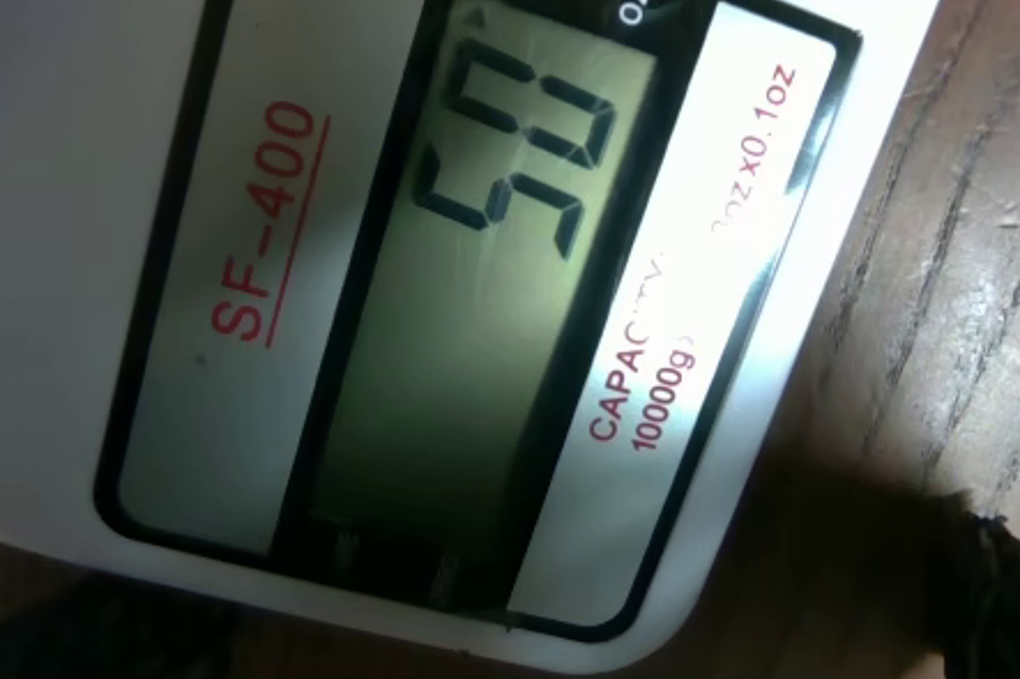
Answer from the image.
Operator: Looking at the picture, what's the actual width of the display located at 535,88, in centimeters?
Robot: 1.9 cm
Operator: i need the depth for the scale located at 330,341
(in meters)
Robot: 0.073 m
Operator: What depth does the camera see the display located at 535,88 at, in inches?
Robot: 2.8 in
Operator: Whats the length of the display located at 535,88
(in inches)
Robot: 2.1 in
